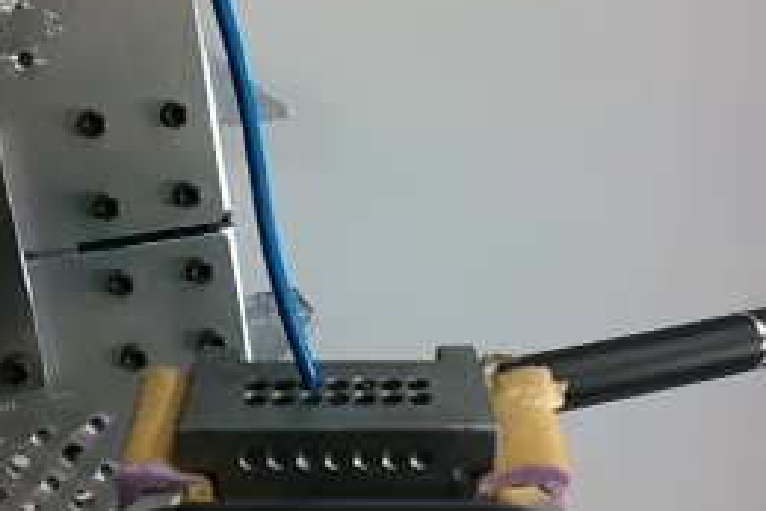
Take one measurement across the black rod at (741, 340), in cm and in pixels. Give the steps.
Real size ≈ 2.8 cm
Opposite edges: (736, 315), (747, 370)
Apparent size = √((747 − 736)² + (370 − 315)²) = 56 px
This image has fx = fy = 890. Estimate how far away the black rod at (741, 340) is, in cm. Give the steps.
Depth = focal length × real size / apparent size = 890 × 2.8 / 56 = 44.5 cm
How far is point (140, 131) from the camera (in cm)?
33.0
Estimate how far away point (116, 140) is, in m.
0.328
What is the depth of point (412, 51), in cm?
37.8
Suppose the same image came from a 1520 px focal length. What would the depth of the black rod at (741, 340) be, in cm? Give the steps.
Depth = focal length × real size / apparent size = 1520 × 2.8 / 56 = 76.0 cm
